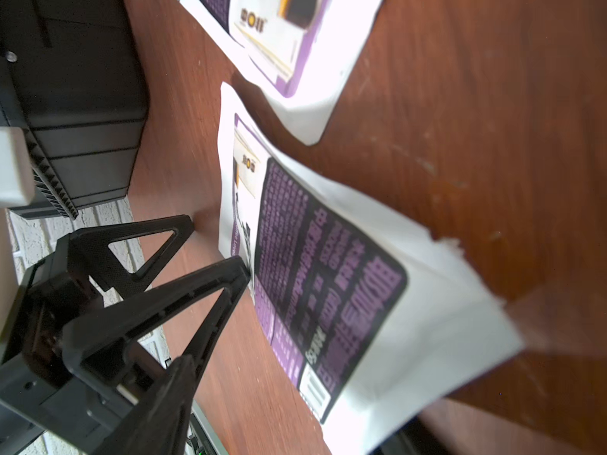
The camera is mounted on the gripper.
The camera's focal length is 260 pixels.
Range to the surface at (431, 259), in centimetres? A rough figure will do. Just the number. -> 7
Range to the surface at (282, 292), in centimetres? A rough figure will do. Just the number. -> 11
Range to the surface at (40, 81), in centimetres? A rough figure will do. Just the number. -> 16
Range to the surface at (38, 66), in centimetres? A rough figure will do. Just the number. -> 16
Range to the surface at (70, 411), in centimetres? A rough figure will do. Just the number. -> 10
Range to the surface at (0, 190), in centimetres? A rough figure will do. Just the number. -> 10
